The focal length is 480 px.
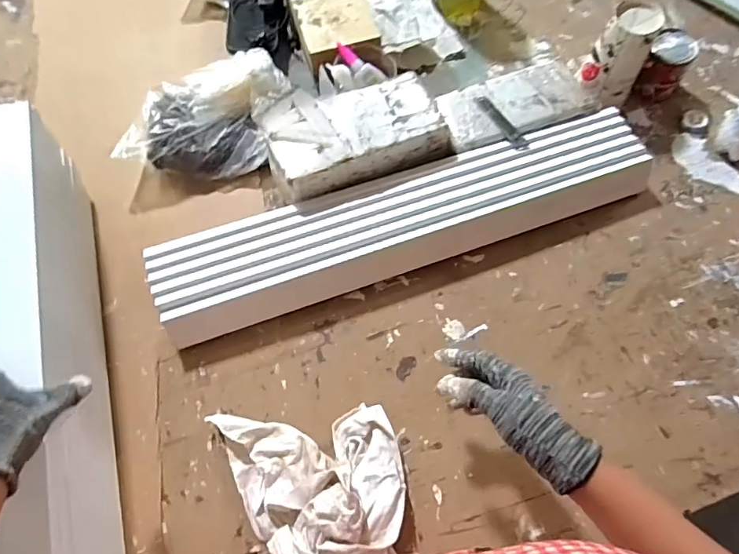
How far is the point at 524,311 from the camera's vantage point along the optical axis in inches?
24.53

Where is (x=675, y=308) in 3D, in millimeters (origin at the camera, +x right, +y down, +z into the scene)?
(394, 41, 624)

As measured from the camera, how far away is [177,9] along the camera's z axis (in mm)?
854

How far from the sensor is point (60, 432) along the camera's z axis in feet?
1.396

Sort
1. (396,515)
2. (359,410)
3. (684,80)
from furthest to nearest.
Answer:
(684,80) > (359,410) > (396,515)

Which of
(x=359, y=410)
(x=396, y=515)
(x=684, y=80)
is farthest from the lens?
(x=684, y=80)

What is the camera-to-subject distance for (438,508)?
52.4 centimetres

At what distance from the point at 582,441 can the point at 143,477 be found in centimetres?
46.4

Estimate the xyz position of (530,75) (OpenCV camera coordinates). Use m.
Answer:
(0.230, -0.287, 0.707)

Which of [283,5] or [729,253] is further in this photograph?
[283,5]

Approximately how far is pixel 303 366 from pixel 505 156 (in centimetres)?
38.9

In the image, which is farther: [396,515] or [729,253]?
[729,253]

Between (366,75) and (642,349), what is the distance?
1.733ft

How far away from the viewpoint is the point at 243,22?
31.14 inches

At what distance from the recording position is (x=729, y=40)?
0.807 metres

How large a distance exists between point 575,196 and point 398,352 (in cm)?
32.2

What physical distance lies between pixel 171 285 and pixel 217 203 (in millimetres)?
159

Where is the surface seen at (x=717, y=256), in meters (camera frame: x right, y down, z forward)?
(0.466, -0.027, 0.652)

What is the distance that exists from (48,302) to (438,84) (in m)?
0.600

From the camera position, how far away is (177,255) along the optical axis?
0.603 meters

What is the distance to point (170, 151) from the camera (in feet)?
2.191

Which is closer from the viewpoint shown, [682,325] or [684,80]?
[682,325]

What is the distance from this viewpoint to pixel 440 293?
0.633m
